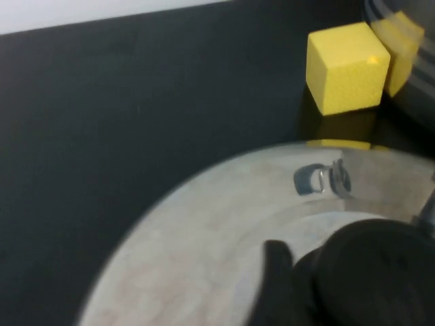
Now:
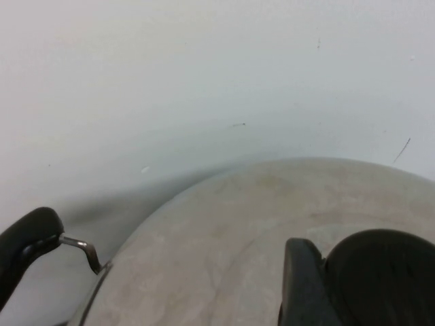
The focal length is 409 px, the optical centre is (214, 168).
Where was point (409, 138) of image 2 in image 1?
out of view
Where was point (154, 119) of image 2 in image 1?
out of view
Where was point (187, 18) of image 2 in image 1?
out of view
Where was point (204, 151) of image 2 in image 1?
out of view
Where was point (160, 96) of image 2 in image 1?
out of view
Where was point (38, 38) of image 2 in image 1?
out of view
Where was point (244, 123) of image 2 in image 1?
out of view
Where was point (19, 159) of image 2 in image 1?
out of view
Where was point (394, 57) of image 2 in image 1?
out of view
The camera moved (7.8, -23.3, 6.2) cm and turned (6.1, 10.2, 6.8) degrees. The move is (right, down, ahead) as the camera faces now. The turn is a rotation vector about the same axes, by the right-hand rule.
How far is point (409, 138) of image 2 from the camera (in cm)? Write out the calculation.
Same point in image 1: out of view, so can't triangulate
Depth by eye ≈ 33.6 cm
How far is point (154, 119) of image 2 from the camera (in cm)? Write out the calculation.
Same point in image 1: out of view, so can't triangulate
Depth by eye ≈ 23.7 cm
